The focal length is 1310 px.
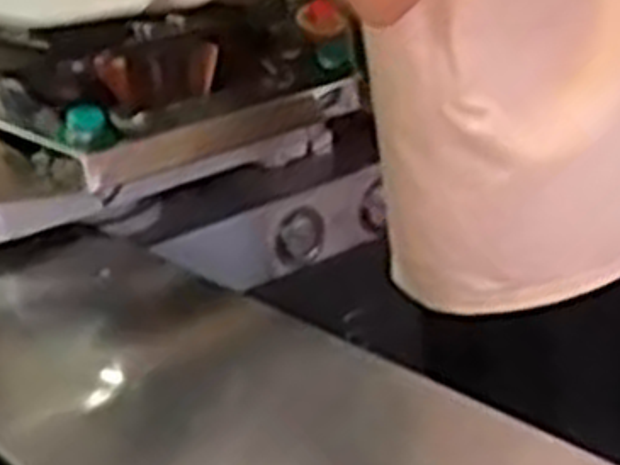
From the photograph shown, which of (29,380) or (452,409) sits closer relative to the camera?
(452,409)

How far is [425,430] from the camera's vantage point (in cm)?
102.9

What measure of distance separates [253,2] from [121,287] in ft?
1.237

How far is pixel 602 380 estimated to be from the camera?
216.9 centimetres

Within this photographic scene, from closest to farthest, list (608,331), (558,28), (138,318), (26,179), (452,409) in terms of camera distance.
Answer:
(452,409) → (558,28) → (138,318) → (26,179) → (608,331)

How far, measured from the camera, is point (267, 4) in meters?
1.505

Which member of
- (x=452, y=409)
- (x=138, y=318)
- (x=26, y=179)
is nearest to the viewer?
(x=452, y=409)

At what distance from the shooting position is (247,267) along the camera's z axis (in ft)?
5.653

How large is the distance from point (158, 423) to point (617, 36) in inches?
22.49

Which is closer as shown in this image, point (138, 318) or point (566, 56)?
point (566, 56)

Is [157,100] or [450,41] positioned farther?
[157,100]

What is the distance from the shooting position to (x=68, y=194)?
1.339 metres

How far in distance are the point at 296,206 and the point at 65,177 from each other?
0.523m

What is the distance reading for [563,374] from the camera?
86.57 inches

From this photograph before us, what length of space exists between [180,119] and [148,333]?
0.856 feet

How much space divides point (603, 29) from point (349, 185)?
2.366 ft

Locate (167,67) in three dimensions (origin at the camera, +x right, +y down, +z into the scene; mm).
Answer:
(-162, -189, 1498)

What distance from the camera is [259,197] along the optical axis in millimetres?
1875

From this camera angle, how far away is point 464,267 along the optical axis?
3.872 ft

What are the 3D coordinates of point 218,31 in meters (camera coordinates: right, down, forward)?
(-0.107, -0.236, 1.531)

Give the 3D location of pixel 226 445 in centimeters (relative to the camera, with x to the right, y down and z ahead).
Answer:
(-7.8, 20.2, 124.7)

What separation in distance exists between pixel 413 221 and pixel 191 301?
244mm

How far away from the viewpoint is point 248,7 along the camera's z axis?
1493 mm
